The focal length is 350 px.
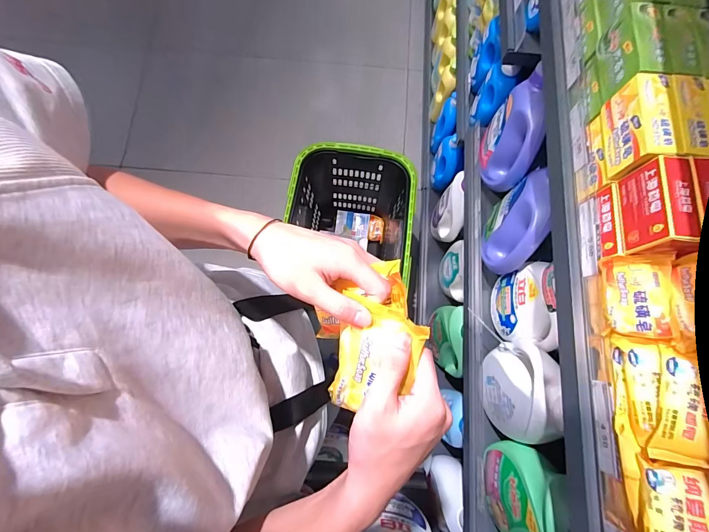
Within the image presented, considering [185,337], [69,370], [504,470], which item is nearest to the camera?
[69,370]

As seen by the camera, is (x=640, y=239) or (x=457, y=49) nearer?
(x=640, y=239)

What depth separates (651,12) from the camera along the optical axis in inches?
16.32

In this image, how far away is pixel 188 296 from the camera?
0.276m

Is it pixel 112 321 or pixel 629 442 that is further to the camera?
pixel 629 442

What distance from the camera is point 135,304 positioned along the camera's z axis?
0.781ft

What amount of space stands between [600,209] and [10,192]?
1.820 feet

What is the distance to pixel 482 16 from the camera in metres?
1.003

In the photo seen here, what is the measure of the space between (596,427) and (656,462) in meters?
0.070

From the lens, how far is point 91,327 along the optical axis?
0.206 m

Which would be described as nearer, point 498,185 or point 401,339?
point 401,339

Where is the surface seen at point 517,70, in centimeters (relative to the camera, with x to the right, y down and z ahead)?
(39.3, -47.1, 84.7)

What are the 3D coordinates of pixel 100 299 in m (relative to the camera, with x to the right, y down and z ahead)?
(-0.159, 0.021, 0.220)

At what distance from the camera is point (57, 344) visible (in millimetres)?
181

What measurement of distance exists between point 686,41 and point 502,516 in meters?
0.800

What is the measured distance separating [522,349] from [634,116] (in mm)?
435

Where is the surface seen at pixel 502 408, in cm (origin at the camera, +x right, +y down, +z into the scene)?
(30.0, 28.9, 71.3)

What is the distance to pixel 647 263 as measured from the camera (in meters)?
0.402

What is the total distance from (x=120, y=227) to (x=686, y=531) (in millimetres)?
536

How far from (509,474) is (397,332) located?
1.889 ft

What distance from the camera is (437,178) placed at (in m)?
1.277

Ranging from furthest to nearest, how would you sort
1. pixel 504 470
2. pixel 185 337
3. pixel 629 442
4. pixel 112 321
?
pixel 504 470, pixel 629 442, pixel 185 337, pixel 112 321

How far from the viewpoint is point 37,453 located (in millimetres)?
140
